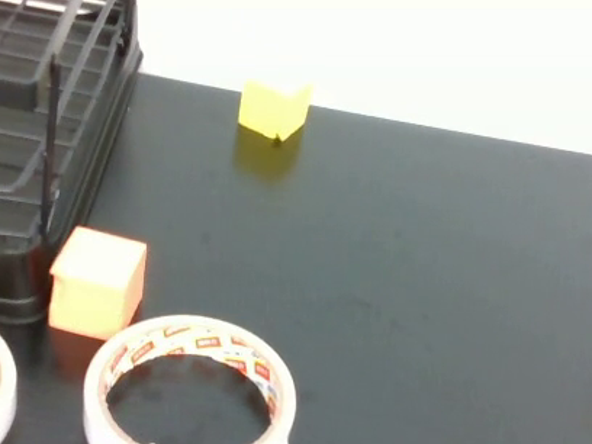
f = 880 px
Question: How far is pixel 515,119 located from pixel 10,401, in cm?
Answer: 45.9 centimetres

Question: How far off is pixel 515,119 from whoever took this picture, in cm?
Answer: 69.1 centimetres

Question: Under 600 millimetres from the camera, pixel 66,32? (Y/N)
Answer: Y

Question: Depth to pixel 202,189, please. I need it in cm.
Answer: 54.0 centimetres

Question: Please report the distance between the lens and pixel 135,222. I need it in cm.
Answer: 50.3 centimetres

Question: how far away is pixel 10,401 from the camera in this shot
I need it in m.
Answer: 0.371 metres

